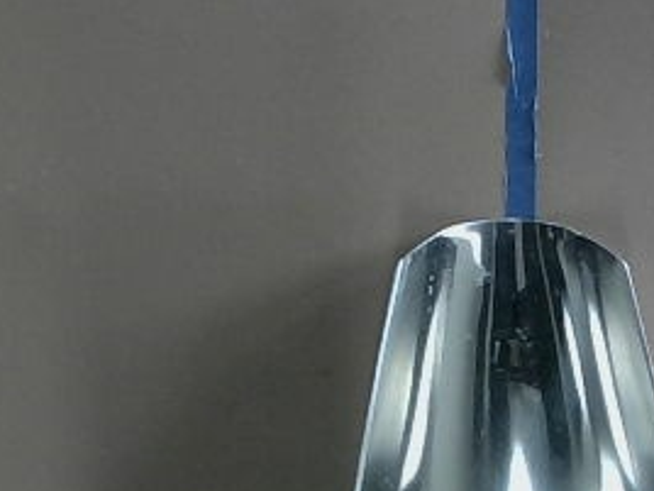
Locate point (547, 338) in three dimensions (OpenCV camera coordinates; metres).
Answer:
(0.066, 0.028, 0.333)

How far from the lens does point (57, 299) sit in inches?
14.88

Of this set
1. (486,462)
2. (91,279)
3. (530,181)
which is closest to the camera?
(486,462)

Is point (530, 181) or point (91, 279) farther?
point (91, 279)

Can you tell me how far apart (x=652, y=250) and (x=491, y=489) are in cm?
9.0

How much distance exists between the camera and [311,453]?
36.5cm

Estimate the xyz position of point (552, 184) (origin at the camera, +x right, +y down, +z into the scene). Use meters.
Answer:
(0.071, -0.019, 0.350)

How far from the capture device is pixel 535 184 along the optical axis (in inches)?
13.81

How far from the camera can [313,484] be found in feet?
1.199

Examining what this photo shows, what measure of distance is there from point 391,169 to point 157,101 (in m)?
0.078

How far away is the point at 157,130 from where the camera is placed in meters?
0.371

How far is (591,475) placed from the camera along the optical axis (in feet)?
1.064

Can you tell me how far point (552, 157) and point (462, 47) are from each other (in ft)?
0.147

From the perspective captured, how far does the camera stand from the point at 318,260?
363 millimetres

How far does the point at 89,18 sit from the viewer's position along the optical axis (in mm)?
373

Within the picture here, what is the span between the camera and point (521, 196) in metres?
0.352

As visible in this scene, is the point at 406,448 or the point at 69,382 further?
the point at 69,382

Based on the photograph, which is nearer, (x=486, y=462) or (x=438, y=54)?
(x=486, y=462)

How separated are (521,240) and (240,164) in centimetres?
9.3

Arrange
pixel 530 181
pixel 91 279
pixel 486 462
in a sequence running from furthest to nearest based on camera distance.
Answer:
pixel 91 279 > pixel 530 181 > pixel 486 462

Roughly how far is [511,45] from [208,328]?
0.132 m

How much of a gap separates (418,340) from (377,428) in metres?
0.028

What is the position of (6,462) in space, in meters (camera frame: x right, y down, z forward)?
(-0.102, 0.070, 0.383)
